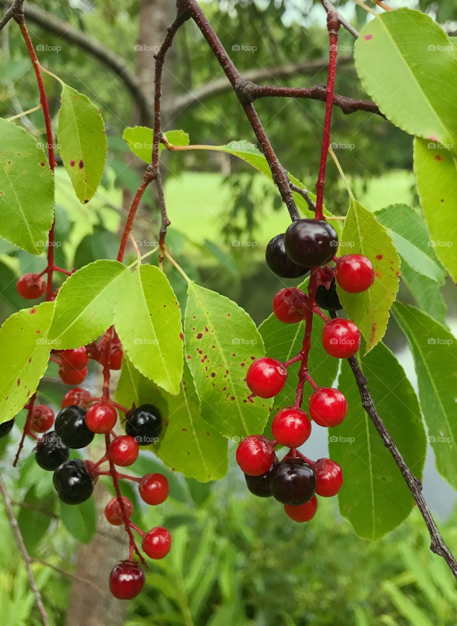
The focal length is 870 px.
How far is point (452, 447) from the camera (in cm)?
19.8
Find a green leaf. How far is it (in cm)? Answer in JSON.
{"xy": [368, 450], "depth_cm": 20.6}
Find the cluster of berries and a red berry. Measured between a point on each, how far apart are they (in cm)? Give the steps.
Cluster of berries: at (273, 371), depth: about 17.1 cm
Red berry: at (328, 407), depth: about 17.2 cm
Difference across the image: about 1.3 cm
Depth difference = 17.2 - 17.1 = 0.1 cm
Straight-line distance = sqrt(difference across the image^2 + depth difference^2) = sqrt(1.3^2 + 0.1^2) = 1.3 cm
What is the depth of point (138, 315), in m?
0.181
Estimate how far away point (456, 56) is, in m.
0.158
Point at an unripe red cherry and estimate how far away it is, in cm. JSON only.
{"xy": [266, 377], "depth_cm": 17.1}
